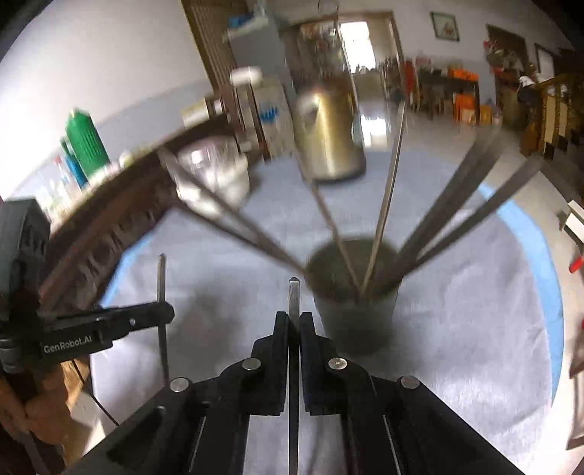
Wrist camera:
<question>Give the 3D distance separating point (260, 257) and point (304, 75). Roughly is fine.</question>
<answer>about 3.2m</answer>
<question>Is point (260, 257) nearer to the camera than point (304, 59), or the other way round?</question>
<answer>point (260, 257)</answer>
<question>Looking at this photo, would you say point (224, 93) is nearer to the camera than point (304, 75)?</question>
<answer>yes</answer>
